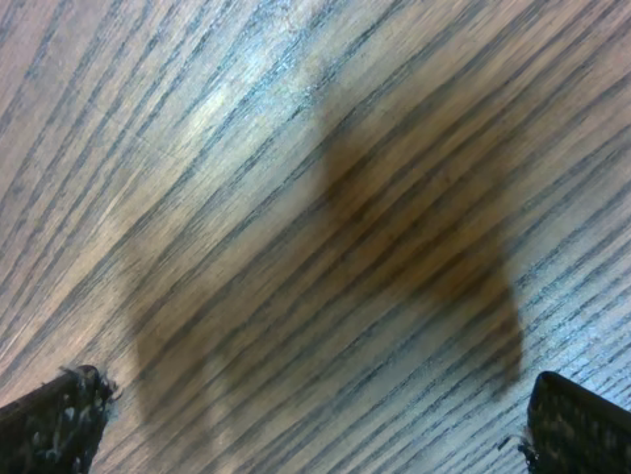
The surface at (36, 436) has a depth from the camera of 7.1 centimeters.
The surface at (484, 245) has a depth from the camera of 9.5 centimeters.
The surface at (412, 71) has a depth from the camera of 8.7 centimeters.
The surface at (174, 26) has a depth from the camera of 9.1 centimeters.
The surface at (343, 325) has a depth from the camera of 10.5 centimeters.
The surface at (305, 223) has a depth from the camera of 9.9 centimeters.
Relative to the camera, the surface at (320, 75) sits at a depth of 9.0 centimeters.
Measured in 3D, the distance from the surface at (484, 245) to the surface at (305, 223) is 4.1 centimeters.
